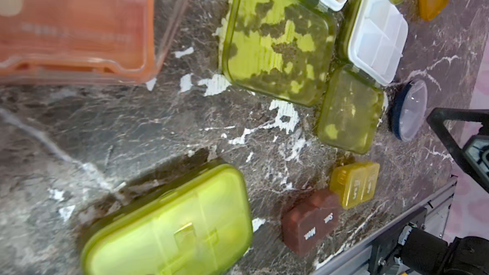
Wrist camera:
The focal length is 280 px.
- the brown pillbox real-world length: 0.06 meters.
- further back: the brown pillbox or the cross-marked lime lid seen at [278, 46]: The brown pillbox.
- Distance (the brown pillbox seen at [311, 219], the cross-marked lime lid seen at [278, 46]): 0.14 meters.
